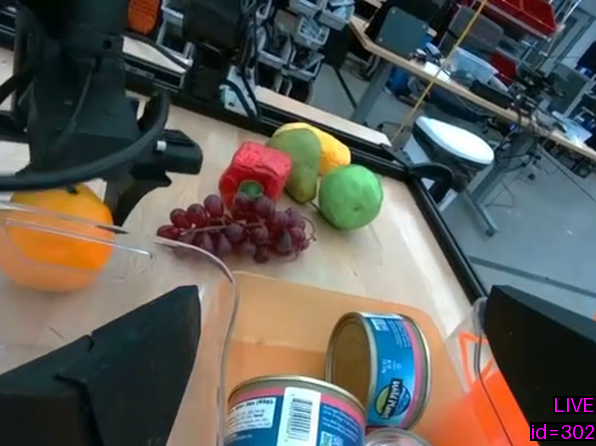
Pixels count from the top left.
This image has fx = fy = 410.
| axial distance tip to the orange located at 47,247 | 5.2 in |
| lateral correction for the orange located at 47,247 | 6.5 in left |
